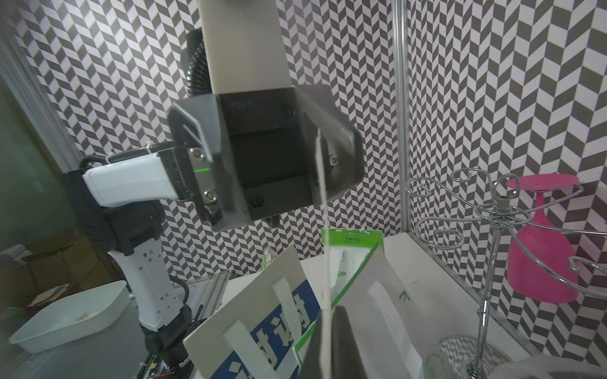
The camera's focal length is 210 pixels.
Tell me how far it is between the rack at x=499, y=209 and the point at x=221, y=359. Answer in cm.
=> approx. 41.3 centimeters
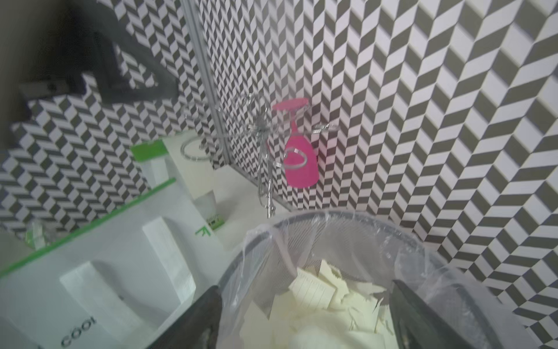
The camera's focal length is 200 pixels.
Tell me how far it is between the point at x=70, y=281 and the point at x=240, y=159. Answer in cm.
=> approx. 60.3 centimeters
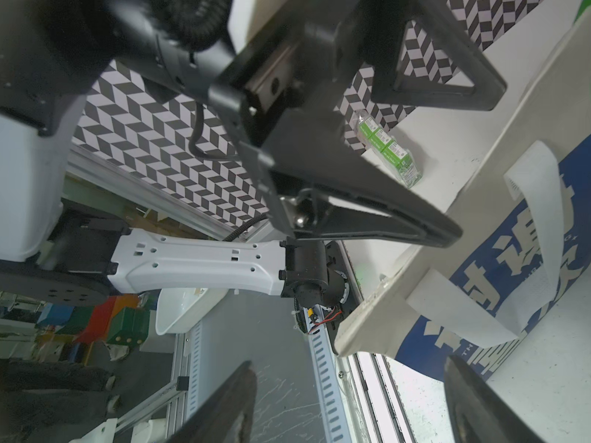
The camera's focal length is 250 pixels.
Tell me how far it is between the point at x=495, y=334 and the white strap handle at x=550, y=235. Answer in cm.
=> approx. 8.5 centimeters
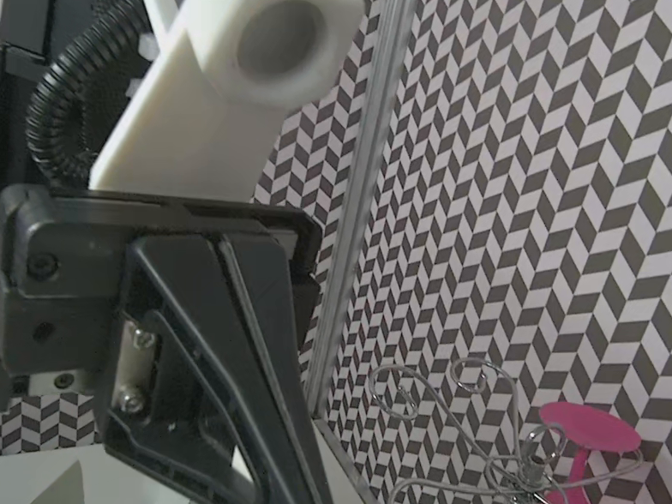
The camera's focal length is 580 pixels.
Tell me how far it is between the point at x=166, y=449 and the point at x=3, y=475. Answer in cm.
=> approx. 70.3 centimeters
